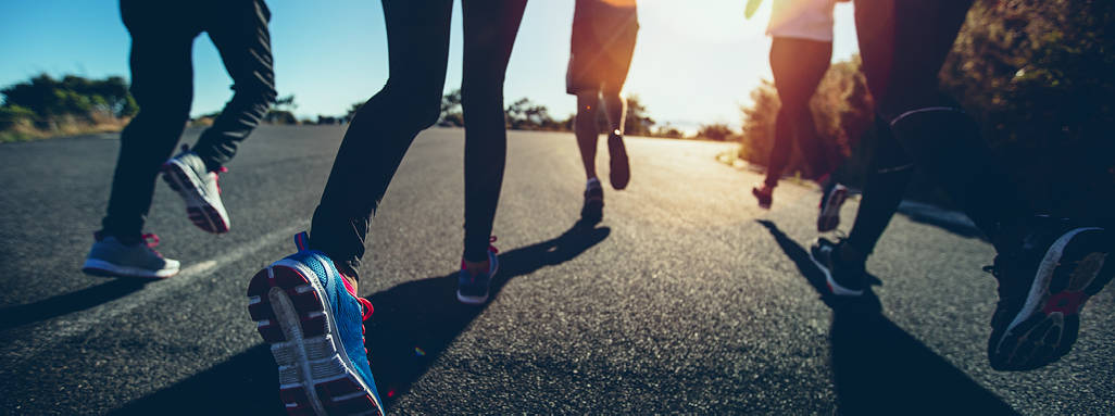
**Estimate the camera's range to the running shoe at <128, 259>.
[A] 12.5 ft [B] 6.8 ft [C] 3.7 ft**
[C] 3.7 ft

